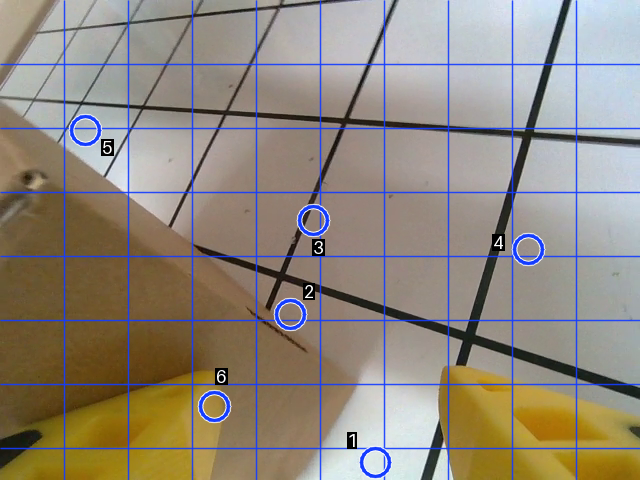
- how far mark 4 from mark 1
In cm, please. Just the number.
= 11.0
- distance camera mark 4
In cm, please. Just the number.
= 16.7
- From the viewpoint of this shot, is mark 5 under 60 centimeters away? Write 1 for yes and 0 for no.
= 1
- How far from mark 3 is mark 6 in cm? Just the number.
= 14.0
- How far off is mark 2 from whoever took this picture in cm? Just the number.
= 20.4
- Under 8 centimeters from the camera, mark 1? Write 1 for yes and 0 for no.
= 0
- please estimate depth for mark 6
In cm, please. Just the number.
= 9.0
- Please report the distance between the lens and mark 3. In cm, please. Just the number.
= 21.9
